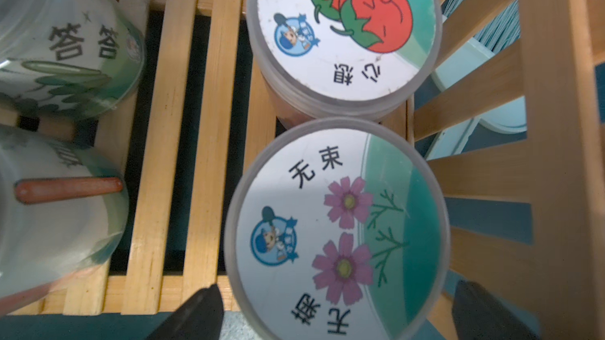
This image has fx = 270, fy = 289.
how much distance between gripper fingers and the seed jar at pixel (336, 242)
Answer in cm. A rough figure will do.
Approximately 2 cm.

Please tell me if, in the camera image, the end effector must shift up or down to be aimed at the tomato jar at pixel (343, 12).
Head up to aim at the tomato jar at pixel (343, 12).

Ignoring left-right and up-down, how far ahead of the fingers along the tool axis is the tomato jar at pixel (343, 12)? Answer in cm. A rough figure will do.
7 cm in the pointing direction.

